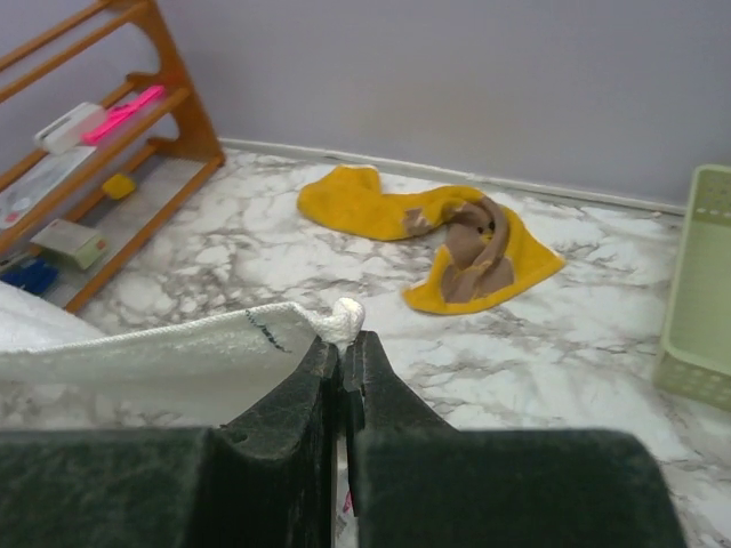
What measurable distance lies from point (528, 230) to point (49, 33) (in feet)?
2.335

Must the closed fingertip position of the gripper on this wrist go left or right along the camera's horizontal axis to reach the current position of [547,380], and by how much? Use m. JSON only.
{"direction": "right", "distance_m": 0.204}

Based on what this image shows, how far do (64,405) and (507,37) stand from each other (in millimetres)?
722

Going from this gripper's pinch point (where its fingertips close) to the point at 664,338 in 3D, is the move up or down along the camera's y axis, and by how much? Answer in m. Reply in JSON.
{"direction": "down", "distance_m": 0.041}

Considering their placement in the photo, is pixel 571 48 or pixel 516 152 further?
pixel 516 152

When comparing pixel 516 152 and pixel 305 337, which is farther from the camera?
pixel 516 152

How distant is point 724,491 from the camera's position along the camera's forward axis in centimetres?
43.5

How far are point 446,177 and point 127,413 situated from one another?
1.851ft

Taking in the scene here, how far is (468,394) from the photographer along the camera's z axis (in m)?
0.540

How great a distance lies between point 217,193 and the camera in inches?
34.11

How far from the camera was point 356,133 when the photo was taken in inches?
32.76

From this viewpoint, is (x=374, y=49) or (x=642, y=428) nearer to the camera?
(x=642, y=428)

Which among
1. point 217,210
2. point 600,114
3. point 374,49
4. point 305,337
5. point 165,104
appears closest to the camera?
point 305,337

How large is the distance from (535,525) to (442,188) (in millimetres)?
720

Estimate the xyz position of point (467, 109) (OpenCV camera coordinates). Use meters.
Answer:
(0.147, -0.237, 0.708)

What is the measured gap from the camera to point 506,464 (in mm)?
32

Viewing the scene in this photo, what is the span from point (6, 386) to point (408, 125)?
67.9 centimetres

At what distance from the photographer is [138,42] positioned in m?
0.825

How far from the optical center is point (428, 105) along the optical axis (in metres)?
0.732

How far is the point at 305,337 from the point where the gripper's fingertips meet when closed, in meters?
0.014

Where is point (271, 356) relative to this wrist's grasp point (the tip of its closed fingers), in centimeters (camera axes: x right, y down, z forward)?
(-2.5, 0.7, 0.9)

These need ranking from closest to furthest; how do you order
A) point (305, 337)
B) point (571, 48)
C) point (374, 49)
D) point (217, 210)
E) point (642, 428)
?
point (305, 337) → point (642, 428) → point (571, 48) → point (374, 49) → point (217, 210)

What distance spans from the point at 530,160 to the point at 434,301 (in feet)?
0.904

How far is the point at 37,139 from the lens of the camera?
722mm

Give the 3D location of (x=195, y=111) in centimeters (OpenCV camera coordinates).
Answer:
(-28.4, -27.3, 83.2)

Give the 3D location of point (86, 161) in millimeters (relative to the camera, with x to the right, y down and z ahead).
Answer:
(-397, -160, 705)

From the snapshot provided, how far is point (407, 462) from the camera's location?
0.105ft
